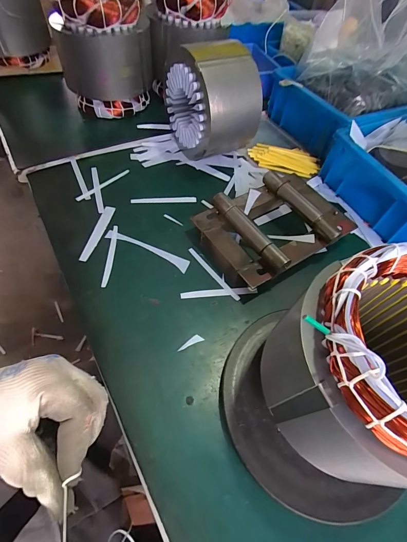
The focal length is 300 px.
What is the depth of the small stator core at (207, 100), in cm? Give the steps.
Opposite edges: (213, 41), (213, 156)
True size: about 17.8 cm
Size in the image = 156 - 41 = 115 px
Depth = focal length * true size / size in the image = 300 * 17.8 / 115 = 46.4 cm
